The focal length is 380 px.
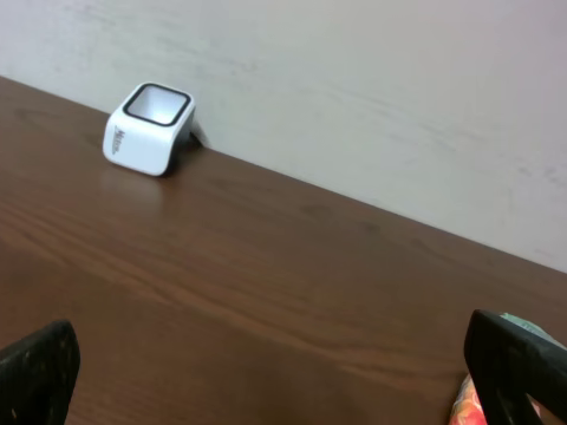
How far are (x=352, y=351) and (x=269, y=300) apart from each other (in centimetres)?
8.7

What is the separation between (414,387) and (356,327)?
2.75 inches

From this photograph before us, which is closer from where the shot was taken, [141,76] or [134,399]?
[134,399]

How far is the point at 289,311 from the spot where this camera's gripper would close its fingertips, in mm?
274

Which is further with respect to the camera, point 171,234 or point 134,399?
point 171,234

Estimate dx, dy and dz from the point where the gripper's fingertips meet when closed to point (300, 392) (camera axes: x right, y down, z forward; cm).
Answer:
(1.8, 10.2, 19.6)

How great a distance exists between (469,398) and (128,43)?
62.4cm

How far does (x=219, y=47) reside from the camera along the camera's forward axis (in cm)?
56.0

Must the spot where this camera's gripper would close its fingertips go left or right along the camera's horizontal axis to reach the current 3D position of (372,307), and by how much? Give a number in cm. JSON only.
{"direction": "right", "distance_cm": 9.8}

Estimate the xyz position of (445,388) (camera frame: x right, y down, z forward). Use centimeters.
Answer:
(14.2, 15.4, 34.2)

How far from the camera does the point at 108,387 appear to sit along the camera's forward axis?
0.246m

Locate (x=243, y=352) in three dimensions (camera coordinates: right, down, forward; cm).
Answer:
(-3.2, 11.2, 30.6)

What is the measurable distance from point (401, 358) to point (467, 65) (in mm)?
398

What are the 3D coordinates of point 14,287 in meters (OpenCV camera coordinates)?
(-0.211, 0.059, 0.288)

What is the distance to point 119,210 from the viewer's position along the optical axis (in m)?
0.411

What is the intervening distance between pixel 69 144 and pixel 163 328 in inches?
13.15

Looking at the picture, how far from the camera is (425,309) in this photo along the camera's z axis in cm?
43.2

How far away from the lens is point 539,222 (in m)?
0.604

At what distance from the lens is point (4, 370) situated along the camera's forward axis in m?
0.068

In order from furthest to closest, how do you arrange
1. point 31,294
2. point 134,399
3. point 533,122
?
point 533,122
point 31,294
point 134,399

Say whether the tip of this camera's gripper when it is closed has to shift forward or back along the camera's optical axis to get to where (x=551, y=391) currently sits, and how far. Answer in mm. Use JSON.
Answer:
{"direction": "back", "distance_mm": 25}

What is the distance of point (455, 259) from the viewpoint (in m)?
0.559

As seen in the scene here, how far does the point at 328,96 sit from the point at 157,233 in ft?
1.066

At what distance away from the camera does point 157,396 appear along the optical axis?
0.828 feet

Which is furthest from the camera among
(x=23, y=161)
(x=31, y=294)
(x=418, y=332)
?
(x=23, y=161)

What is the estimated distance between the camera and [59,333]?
0.277 ft

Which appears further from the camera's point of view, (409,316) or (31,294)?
(409,316)
